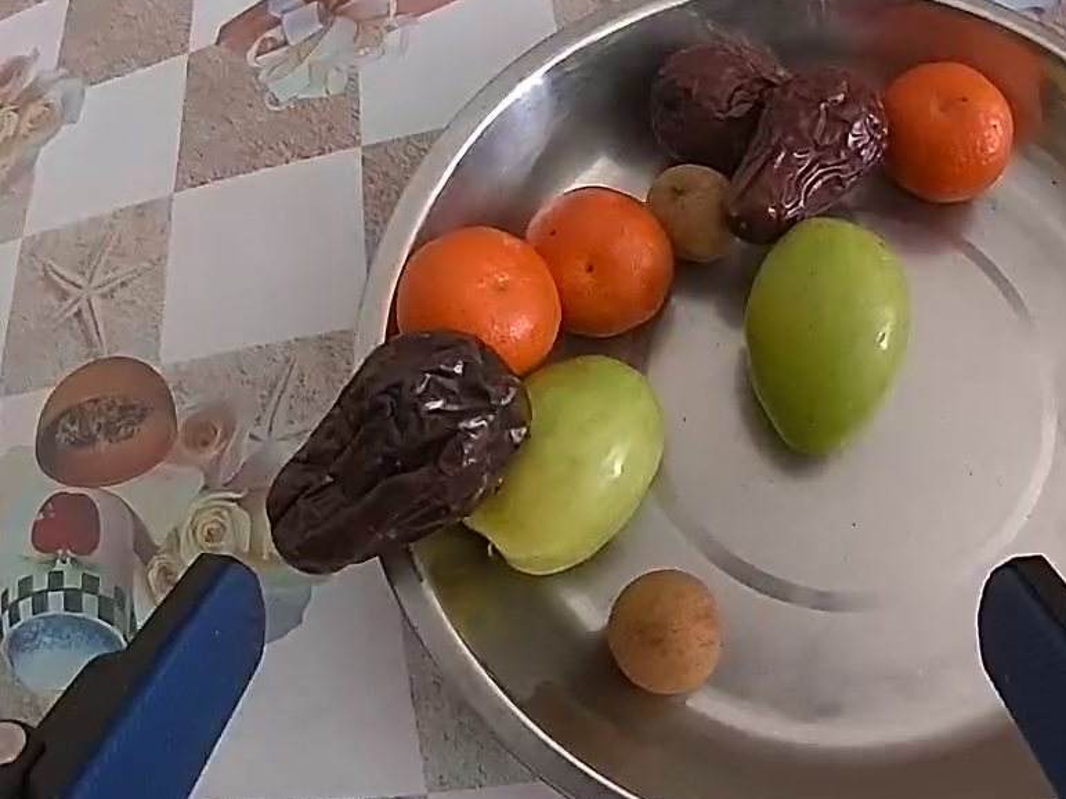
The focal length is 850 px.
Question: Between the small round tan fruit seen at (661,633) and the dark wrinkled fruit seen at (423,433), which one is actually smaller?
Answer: The small round tan fruit.

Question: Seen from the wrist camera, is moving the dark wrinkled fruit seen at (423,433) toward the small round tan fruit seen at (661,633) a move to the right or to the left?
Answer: Right.

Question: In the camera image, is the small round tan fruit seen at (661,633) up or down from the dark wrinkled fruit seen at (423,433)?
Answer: Down.

